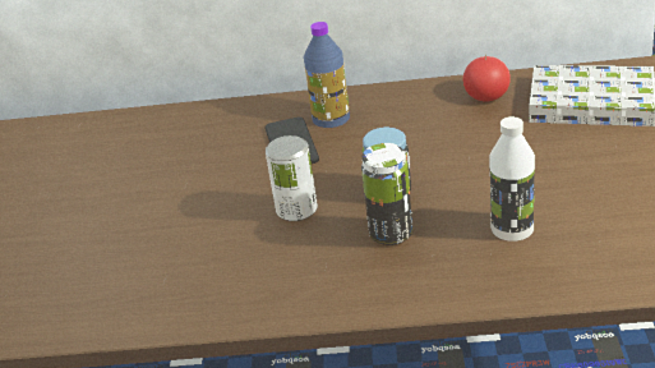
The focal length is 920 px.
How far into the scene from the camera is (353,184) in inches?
59.29

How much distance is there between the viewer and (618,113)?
154.5cm

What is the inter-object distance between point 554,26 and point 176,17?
73.4cm

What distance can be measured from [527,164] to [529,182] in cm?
3.1

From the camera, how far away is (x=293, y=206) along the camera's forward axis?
1.42 metres

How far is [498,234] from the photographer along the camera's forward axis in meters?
1.35

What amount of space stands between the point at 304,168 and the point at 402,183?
16.6 centimetres

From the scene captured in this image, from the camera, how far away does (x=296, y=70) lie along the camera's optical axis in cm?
183.8

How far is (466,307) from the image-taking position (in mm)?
1247

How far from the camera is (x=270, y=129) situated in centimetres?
165.9

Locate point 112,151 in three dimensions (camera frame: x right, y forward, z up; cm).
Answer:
(-39.1, 167.5, 5.9)

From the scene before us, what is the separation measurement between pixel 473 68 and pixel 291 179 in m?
0.44

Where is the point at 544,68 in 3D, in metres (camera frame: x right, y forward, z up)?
(0.396, 1.672, 0.211)

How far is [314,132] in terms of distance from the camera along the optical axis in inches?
64.98

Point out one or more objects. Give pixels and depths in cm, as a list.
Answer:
- bottle (326, 79): 159.9 cm
- book (594, 95): 157.8 cm
- can (291, 178): 139.1 cm
- jar (387, 193): 130.8 cm
